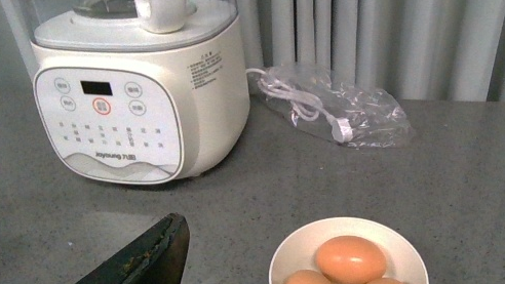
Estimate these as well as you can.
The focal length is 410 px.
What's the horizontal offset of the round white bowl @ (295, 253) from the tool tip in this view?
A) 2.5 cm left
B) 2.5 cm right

A) 2.5 cm left

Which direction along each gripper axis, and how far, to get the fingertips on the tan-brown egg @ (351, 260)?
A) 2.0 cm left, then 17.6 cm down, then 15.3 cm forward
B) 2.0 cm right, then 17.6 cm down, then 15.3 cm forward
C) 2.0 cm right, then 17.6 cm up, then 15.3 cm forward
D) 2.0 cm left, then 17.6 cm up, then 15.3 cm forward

B) 2.0 cm right, then 17.6 cm down, then 15.3 cm forward

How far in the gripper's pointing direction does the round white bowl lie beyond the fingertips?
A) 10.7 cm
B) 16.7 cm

B) 16.7 cm

